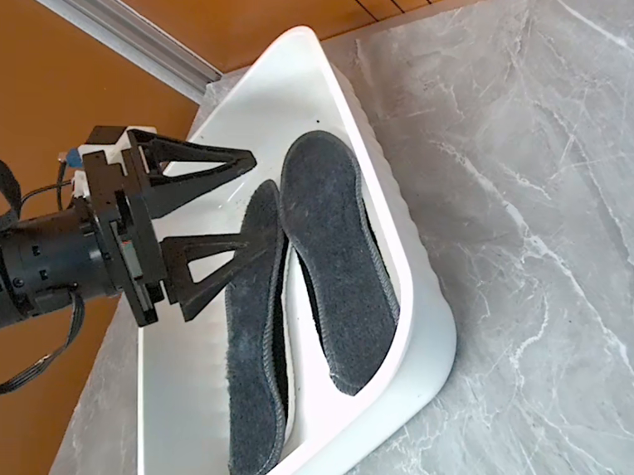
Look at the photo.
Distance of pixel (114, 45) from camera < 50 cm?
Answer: no
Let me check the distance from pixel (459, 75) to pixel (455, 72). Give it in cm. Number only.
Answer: 0.7
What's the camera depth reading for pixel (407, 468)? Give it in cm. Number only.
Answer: 33.6
